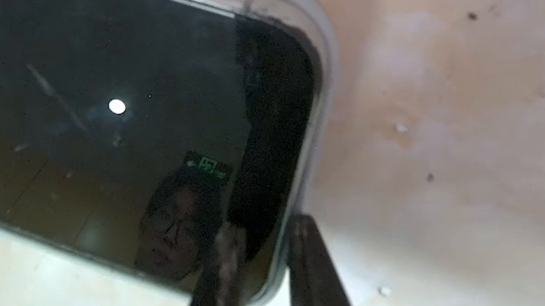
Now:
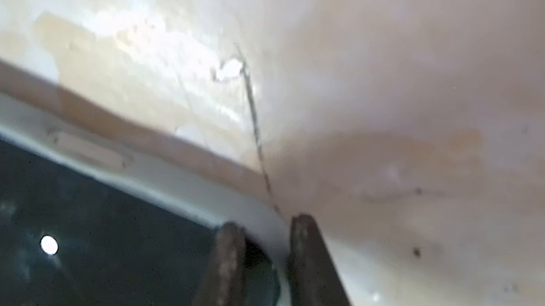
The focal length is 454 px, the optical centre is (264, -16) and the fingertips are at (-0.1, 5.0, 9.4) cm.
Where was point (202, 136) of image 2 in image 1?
out of view
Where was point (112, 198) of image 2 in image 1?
out of view
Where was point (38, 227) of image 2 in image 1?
[22, 48]
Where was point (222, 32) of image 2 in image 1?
out of view
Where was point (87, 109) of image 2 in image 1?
out of view
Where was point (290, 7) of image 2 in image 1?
out of view
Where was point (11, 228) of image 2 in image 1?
out of view
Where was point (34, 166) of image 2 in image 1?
out of view
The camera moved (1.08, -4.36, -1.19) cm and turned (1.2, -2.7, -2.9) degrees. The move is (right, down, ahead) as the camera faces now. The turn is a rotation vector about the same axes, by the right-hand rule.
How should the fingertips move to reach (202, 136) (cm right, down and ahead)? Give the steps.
Same point in image 1: out of view, so can't triangulate
Estimated depth ≈ 10.3 cm
Right of the camera ≈ -1.4 cm
Down from the camera ≈ 3.2 cm
Offset = (right, down, depth) - fingertips = (-1.4, 3.2, 10.3) - (-0.1, 5.0, 9.4) = (-1.3, -1.8, 0.9) cm
Is that point where the fingertips would close? no
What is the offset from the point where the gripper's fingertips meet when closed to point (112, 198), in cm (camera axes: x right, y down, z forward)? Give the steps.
Same point in image 1: out of view, so can't triangulate
Estimated depth ≈ 10.4 cm
Right of the camera ≈ -3.5 cm
Down from the camera ≈ 4.6 cm
Offset = (right, down, depth) - fingertips = (-3.5, 4.6, 10.4) - (-0.1, 5.0, 9.4) = (-3.4, -0.4, 1.0) cm
Is that point where the fingertips would close? maybe
